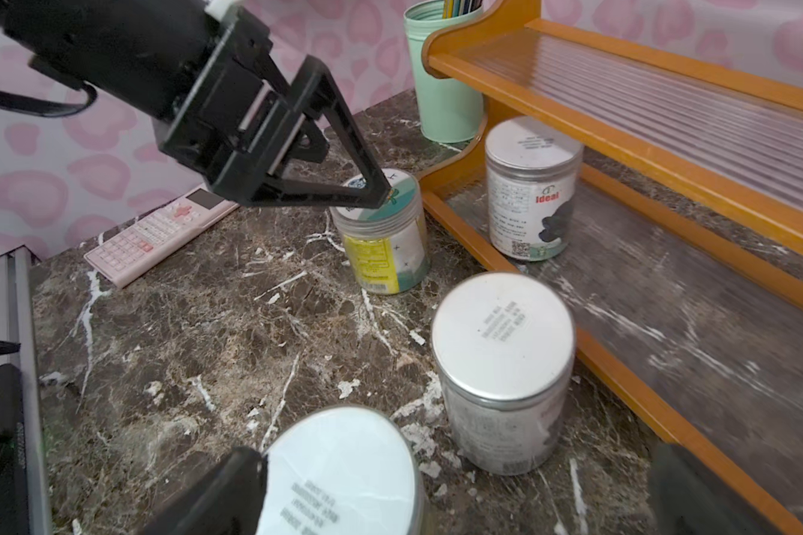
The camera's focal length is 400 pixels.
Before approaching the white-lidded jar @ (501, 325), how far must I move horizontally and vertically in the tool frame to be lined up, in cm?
Move the gripper 2.8 centimeters right and 6.1 centimeters down.
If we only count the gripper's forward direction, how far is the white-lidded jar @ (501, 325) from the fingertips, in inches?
The white-lidded jar @ (501, 325) is 5.2 inches ahead.
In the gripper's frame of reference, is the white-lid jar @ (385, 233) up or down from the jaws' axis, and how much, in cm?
The gripper's vertical error to the white-lid jar @ (385, 233), expressed in its own frame, is 6.3 centimeters down.
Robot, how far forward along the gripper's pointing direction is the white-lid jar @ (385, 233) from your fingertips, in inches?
I'd say 10.0 inches.
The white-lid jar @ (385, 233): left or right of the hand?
Hmm, left.
